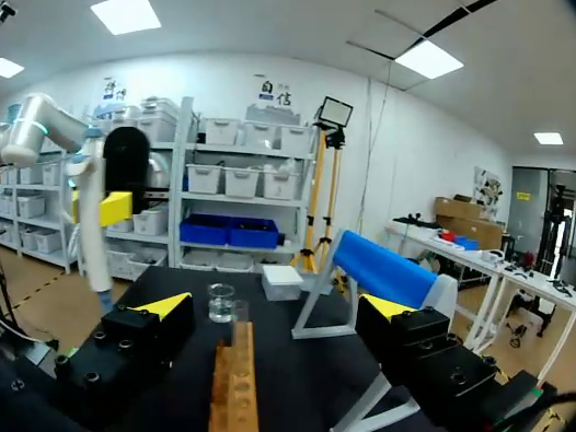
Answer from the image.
Find how much deeper the spot at pixel (x=292, y=123) is than the rack near (x=234, y=393) in this image. (in centimeters) Roughly is fine.
Answer: Roughly 217 cm
The spot at pixel (x=448, y=260) or the spot at pixel (x=218, y=291): which one is farther away from the camera?
Answer: The spot at pixel (x=448, y=260)
What's the distance from my viewpoint to the spot at pixel (x=344, y=53) in centimeters? Roughly is fine.
Answer: Roughly 202 cm
How long would a straight line from the spot at pixel (x=218, y=291) to the rack near (x=234, y=393) be in centimeters? Roughly is fine.
Answer: Roughly 33 cm
